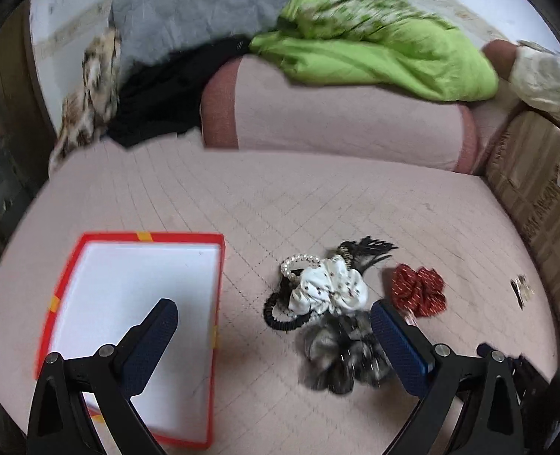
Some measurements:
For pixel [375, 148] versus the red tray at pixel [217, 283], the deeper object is pixel [375, 148].
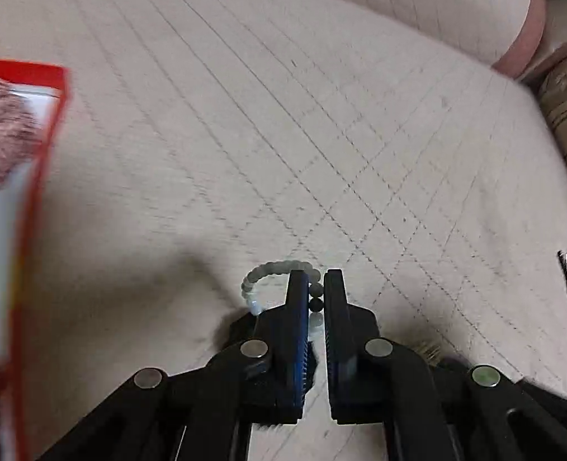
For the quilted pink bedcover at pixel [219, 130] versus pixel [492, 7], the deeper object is pixel [492, 7].
